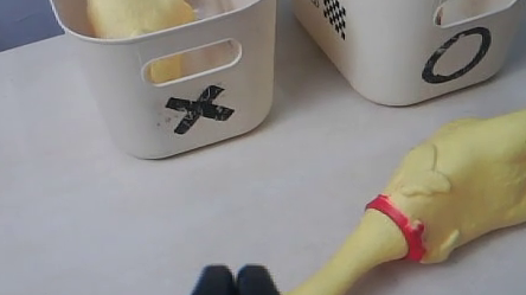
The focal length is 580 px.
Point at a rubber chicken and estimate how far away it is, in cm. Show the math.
Position in the image: (467, 184)
Opposite edges: (421, 143), (477, 237)
Size in pixels = √((477 - 421)² + (237 - 143)²) = 109 px
True size ≈ 7.8 cm
Distance = focal length · true size / size in pixels = 580 · 7.8 / 109 = 41.5 cm
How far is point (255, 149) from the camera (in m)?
0.526
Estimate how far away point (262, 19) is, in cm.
44.4
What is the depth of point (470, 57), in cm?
51.8
